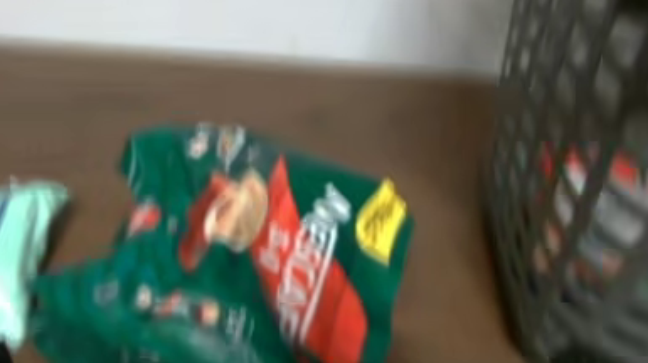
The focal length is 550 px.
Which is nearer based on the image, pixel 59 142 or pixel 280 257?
pixel 280 257

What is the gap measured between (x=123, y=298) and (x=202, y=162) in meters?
0.11

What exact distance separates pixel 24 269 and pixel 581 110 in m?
0.35

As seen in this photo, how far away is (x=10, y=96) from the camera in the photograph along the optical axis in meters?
0.56

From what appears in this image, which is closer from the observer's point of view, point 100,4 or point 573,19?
point 573,19

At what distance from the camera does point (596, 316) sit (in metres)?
0.28

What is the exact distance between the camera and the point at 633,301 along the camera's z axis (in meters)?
0.26

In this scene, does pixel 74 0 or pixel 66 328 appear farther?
pixel 74 0

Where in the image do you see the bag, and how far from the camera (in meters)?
(244, 276), 0.308 meters

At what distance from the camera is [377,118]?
568 mm

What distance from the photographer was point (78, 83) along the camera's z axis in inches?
22.87

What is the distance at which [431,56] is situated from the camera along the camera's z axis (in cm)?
62.8

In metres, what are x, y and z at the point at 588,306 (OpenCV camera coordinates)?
(0.130, 0.062, 0.280)

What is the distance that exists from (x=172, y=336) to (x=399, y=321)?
6.82 inches

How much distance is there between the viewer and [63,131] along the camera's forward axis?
51.9cm

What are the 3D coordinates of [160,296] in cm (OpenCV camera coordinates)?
(-8.9, 6.2, 29.0)

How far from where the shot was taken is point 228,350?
279 mm

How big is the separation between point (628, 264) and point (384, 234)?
0.19m
